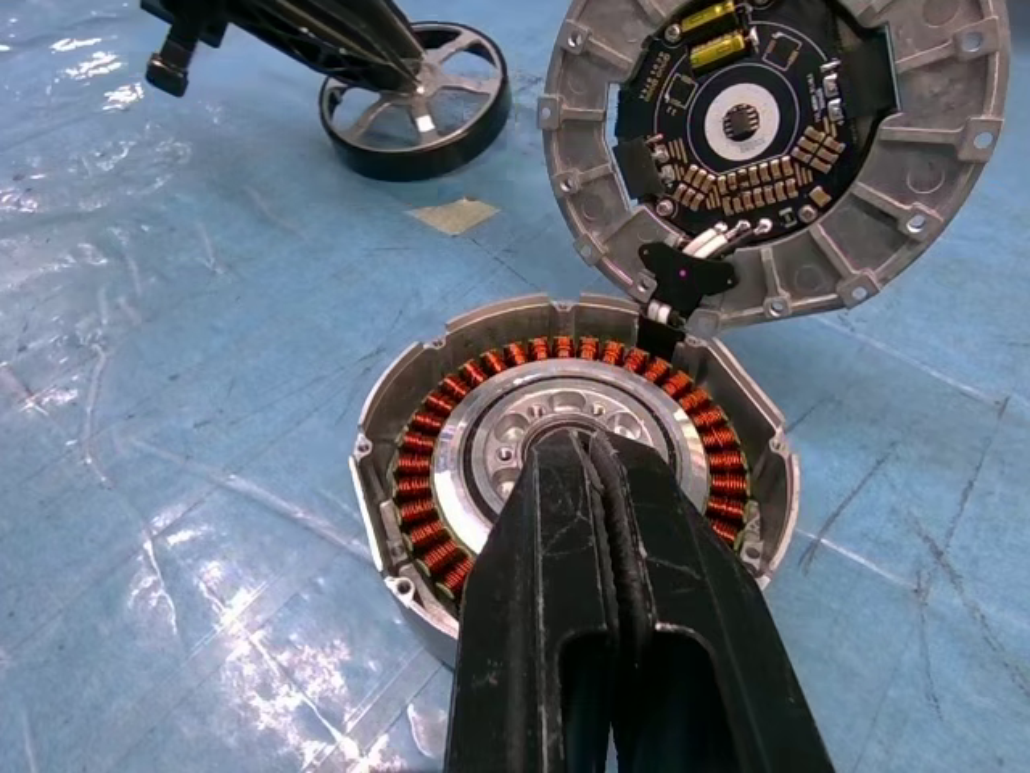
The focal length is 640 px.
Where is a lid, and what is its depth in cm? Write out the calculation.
Location: (810, 132)
Opposite edges: (549, 168), (982, 168)
Size in the image = 982 − 549 = 433 px
Real size ≈ 9.0 cm
Distance from the camera = focal length × real size ÷ size in the image = 640 × 9.0 ÷ 433 = 13.3 cm
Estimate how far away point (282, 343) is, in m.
0.210
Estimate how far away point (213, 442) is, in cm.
18.6
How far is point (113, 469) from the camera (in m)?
0.181
